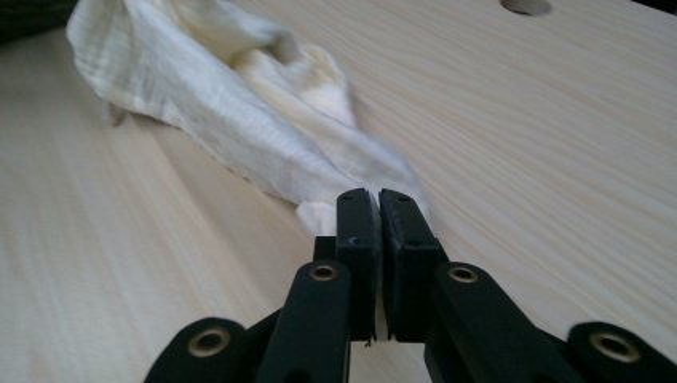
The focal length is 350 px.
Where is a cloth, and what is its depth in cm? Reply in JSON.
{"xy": [190, 63], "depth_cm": 19.7}
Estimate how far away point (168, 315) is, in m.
0.163
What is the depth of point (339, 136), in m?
0.178
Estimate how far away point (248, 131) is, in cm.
17.8
